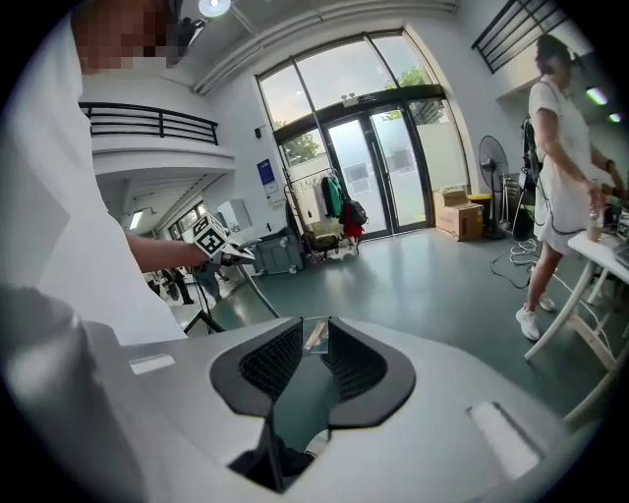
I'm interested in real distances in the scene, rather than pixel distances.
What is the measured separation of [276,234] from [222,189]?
181.4 cm

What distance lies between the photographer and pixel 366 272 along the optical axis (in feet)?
6.071

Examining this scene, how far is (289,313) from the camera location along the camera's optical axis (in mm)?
1553

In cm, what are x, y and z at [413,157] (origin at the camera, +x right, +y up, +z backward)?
(170.1, 153.8, -208.2)

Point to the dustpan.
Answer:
(316, 335)

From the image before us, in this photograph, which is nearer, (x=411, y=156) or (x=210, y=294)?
(x=411, y=156)

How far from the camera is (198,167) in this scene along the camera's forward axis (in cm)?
195.0

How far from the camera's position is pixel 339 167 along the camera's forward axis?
251.3 centimetres

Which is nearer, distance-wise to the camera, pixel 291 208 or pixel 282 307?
pixel 282 307

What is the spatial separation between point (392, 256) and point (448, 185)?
1792 mm

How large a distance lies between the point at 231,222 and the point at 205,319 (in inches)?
101.17

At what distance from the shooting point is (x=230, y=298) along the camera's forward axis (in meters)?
2.357

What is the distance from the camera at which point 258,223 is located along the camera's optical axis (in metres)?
3.034

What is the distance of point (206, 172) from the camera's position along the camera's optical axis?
2.282 metres

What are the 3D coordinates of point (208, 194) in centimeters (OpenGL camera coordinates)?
(-259.7, 129.4, -311.6)

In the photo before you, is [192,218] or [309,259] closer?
[309,259]

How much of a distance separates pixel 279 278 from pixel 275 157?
7.181 ft

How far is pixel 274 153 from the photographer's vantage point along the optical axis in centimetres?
244.8
